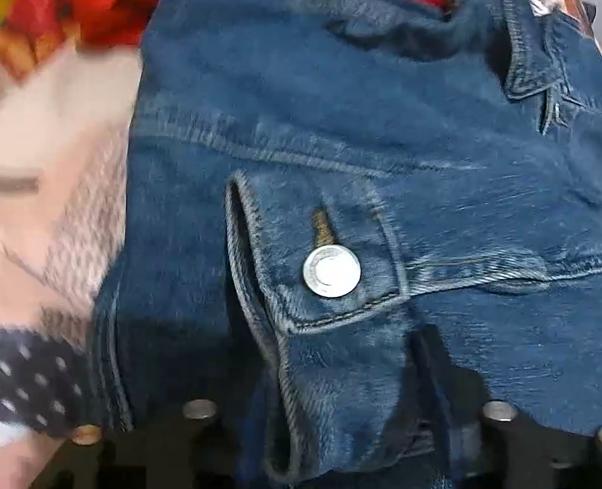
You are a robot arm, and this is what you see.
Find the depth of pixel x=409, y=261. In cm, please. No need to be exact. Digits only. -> 13
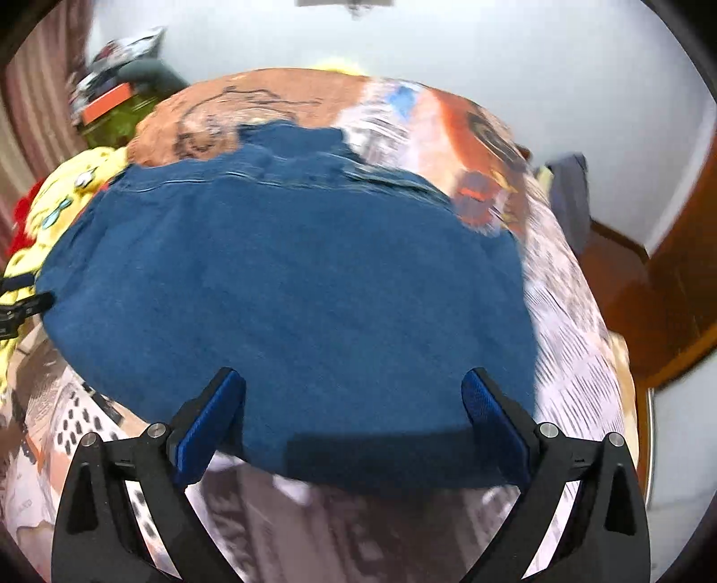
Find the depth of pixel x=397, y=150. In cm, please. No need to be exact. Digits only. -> 32
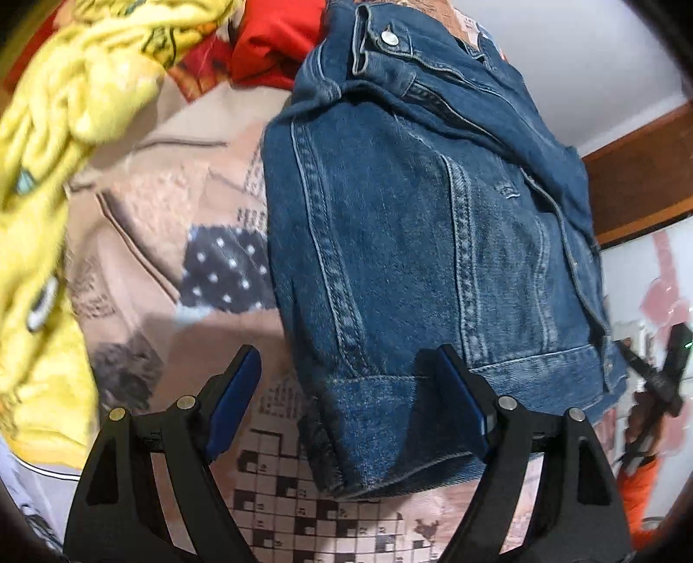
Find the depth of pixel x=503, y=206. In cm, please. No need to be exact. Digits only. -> 14
